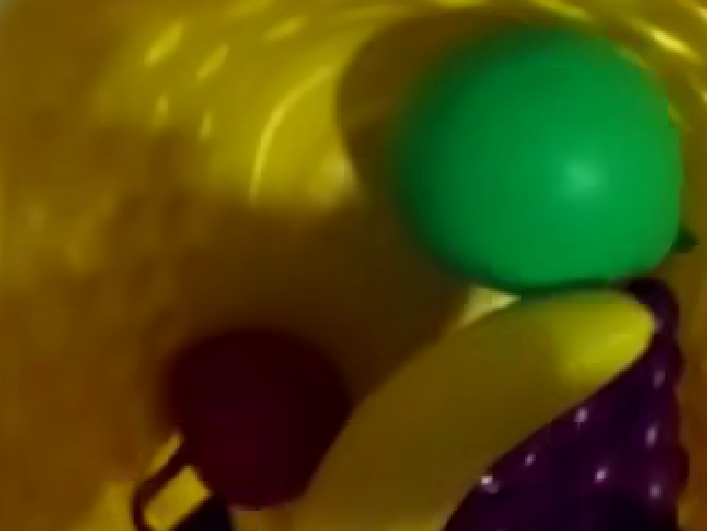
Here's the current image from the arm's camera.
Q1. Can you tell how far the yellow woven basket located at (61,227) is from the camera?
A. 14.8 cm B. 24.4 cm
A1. A.

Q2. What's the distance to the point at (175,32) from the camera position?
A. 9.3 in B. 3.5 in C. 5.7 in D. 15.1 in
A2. C.

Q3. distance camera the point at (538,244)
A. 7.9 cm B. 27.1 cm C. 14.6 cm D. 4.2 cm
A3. C.

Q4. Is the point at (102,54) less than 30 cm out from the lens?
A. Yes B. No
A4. A.

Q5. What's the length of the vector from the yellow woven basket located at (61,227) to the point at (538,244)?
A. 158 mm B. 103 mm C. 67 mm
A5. B.

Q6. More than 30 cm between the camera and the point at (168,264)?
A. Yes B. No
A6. B.

